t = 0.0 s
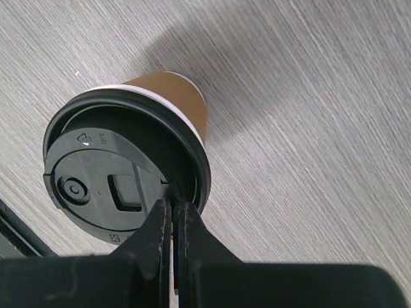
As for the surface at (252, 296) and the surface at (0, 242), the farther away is the surface at (0, 242).
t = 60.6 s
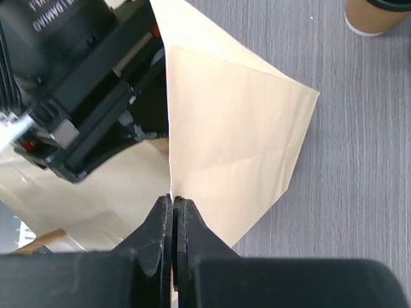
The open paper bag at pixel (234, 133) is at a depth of 17.4 centimetres.
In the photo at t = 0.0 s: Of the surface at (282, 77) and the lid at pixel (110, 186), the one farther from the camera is the surface at (282, 77).
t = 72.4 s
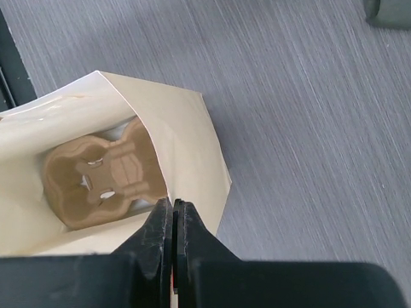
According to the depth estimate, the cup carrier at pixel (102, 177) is 34.8 centimetres from the camera.
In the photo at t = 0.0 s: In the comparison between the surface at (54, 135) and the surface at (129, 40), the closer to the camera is the surface at (54, 135).
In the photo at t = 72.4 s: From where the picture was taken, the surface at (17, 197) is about 29.9 centimetres away.
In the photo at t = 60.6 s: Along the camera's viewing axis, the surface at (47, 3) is 12.7 centimetres out.
